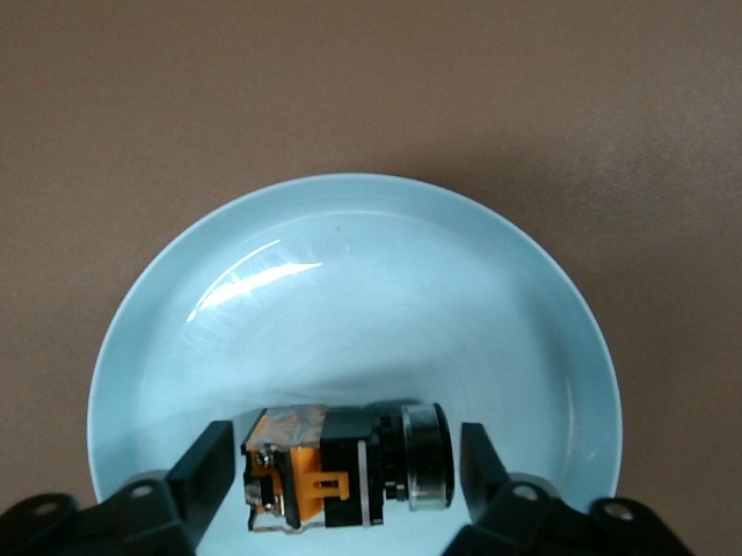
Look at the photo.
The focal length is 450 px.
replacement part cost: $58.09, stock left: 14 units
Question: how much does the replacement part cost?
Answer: $58.09

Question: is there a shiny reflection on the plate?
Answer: yes, there's a bright reflection on its left side.

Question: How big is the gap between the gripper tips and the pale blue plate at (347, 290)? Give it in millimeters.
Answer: 60 millimeters

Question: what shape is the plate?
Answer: round

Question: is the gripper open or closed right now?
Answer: the gripper is open.

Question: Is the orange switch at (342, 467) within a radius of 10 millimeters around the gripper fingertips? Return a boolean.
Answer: false

